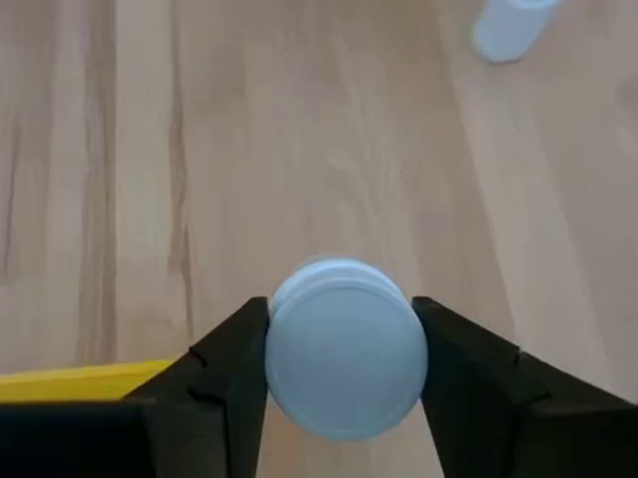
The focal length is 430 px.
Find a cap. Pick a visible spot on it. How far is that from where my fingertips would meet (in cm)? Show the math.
Where the fingertips would meet: pixel (337, 313), depth ≈ 10.9 cm
Cap: pixel (346, 348), depth ≈ 9.6 cm
Ahead = object depth - fingertip depth = 9.6 - 10.9 = -1.3 cm
Right of the fingertips ≈ 0.1 cm
Down from the fingertips ≈ 0.6 cm
Straight-line distance = √(ahead² + right² + down²) = √((-1.3)² + 0.1² + 0.6²) = 1.4 cm
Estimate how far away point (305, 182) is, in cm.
27.9
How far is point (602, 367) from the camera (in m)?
0.241
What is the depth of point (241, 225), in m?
0.274
